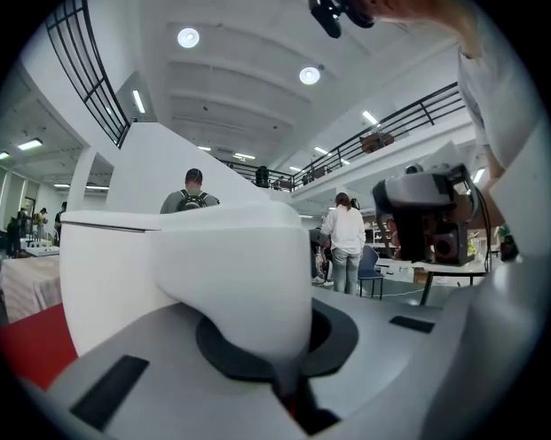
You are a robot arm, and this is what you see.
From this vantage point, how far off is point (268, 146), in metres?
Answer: Approximately 5.606 m.
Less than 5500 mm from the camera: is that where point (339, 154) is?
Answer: yes
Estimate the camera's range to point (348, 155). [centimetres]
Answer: I'd estimate 350.3 cm.
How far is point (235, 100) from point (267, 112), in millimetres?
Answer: Somewhere around 1159 mm.
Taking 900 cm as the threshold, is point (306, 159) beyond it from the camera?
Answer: no
